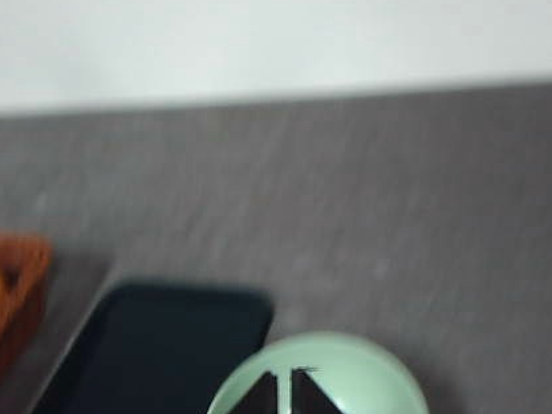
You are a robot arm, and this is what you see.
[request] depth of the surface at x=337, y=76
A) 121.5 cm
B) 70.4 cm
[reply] B
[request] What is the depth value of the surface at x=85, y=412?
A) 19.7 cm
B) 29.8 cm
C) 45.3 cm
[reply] C
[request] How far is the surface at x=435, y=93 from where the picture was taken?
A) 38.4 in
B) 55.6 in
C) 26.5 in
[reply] C
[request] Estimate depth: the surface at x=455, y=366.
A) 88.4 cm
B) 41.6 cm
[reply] B
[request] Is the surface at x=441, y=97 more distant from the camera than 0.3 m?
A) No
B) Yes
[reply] B
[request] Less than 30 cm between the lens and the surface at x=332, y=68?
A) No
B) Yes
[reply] A
